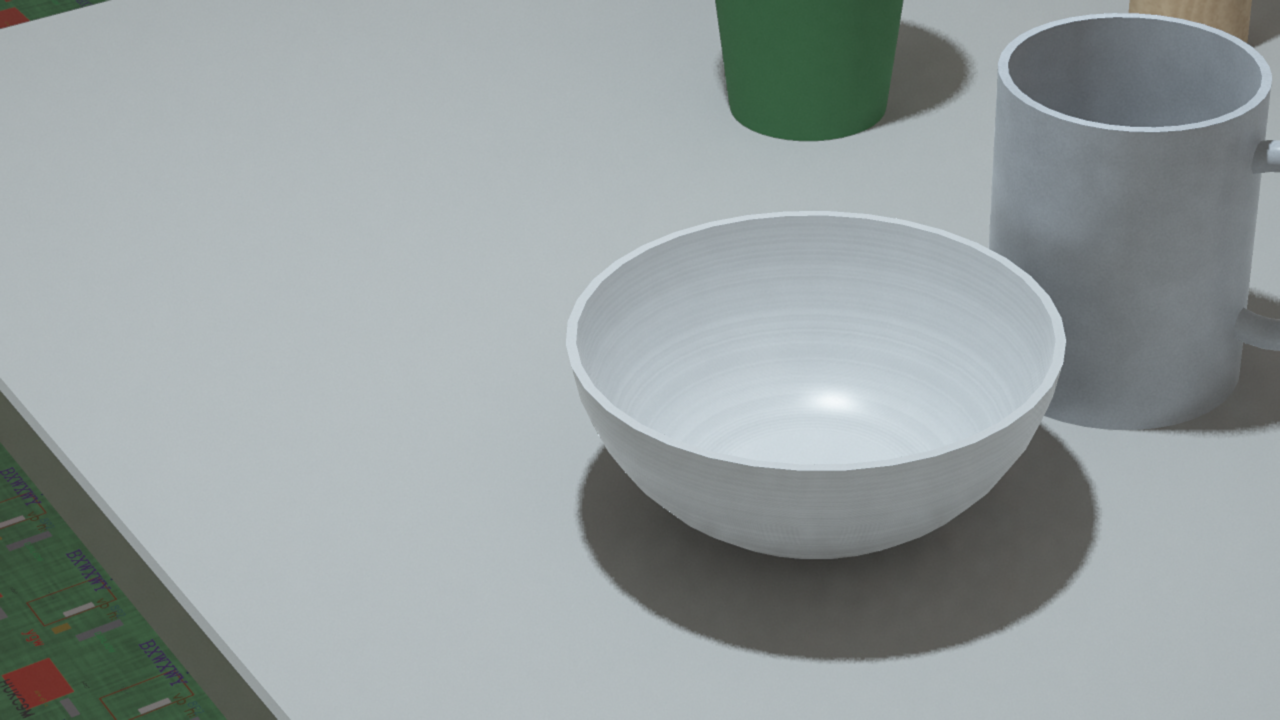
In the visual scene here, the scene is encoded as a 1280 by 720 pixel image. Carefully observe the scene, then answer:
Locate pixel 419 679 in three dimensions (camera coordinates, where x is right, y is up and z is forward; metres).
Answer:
(-0.061, -0.089, 0.763)

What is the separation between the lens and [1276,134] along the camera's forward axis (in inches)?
40.53

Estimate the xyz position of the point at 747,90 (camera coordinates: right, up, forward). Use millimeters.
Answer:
(40, 101, 1031)

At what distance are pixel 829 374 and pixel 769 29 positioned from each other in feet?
0.615

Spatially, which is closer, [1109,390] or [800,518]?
[800,518]

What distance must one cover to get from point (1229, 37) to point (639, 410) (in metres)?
0.219

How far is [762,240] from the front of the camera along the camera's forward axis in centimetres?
86.6

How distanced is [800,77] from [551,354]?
173 mm

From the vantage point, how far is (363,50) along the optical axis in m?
1.109

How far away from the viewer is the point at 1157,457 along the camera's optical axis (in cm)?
84.8

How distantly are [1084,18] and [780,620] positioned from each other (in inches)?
8.99

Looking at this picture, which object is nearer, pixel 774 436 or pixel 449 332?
pixel 774 436

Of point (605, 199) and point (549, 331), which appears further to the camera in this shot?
point (605, 199)

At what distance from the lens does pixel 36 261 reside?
38.12 inches

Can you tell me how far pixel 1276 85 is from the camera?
41.90 inches

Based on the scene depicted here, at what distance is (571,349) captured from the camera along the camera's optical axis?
0.799 m

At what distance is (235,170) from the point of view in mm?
1023
